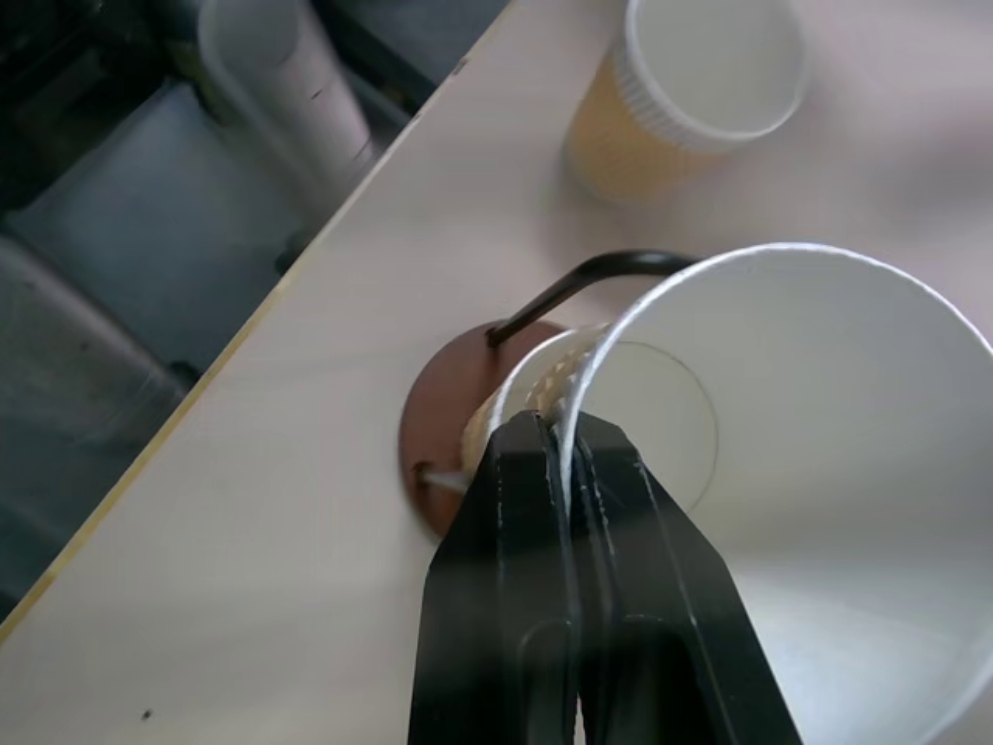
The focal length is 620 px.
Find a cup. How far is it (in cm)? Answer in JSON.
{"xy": [646, 128], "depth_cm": 21.6}
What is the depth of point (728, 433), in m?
0.15
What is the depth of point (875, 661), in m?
0.10
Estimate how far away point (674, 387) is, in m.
0.15
